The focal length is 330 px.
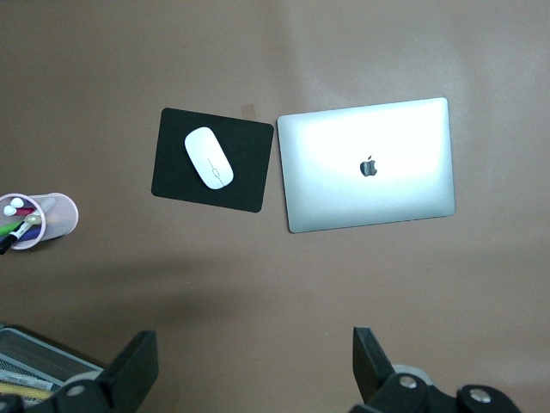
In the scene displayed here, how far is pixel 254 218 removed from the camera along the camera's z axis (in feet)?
2.016

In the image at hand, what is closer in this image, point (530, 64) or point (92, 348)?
point (530, 64)

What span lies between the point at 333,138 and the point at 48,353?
64.3 centimetres

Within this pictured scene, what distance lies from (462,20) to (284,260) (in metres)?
0.528

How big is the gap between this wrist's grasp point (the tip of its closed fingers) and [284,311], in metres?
0.481

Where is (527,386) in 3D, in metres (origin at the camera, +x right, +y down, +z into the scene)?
(0.473, 0.335, 0.628)

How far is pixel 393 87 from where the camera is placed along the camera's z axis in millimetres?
589

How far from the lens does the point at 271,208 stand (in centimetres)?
61.2

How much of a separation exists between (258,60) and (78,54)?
0.325m

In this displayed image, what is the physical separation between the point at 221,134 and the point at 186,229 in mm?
186

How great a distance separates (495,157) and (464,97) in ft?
0.401

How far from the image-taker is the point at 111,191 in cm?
61.5

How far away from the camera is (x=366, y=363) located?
0.125m

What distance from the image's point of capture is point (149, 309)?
2.077 ft

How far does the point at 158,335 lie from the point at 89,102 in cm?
45.3

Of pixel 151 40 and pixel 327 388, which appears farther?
pixel 327 388

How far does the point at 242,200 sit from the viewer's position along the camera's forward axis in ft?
2.005

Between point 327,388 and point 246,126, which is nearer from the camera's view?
point 246,126

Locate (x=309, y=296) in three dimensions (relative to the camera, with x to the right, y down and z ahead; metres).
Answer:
(0.060, 0.162, 0.624)

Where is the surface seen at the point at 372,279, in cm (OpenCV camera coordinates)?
(17.6, 12.8, 61.9)

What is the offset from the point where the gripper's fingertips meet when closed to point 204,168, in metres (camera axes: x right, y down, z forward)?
(-0.118, -0.136, 0.422)

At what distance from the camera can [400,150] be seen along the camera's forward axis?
1.942 feet

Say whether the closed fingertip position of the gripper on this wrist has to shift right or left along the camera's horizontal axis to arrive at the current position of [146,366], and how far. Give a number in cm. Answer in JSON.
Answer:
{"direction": "left", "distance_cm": 4.4}

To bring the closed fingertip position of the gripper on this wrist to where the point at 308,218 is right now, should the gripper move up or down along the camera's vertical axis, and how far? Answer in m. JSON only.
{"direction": "up", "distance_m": 0.048}

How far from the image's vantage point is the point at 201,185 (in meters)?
0.609
